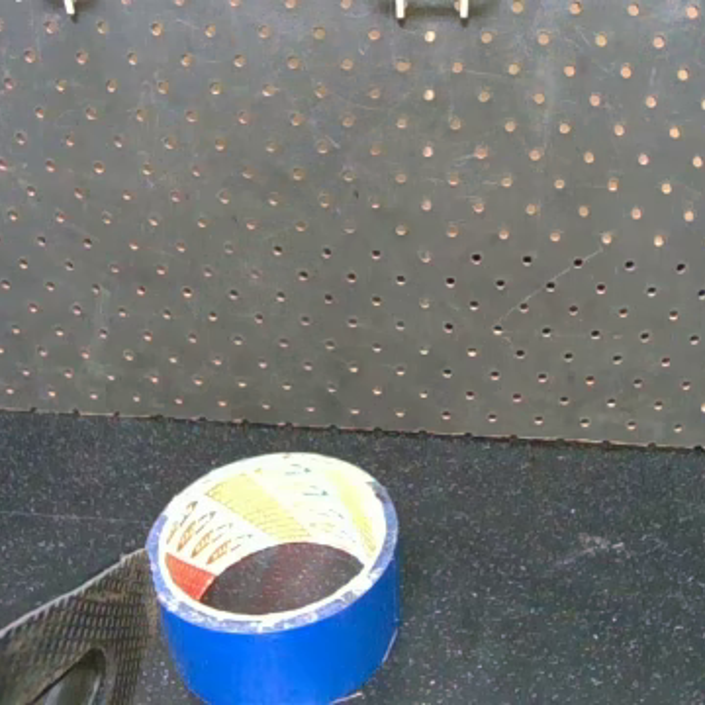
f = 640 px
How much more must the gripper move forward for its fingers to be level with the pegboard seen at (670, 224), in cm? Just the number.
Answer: 23.3
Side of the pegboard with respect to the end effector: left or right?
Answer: right
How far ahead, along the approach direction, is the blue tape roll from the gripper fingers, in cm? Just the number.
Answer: 6.5
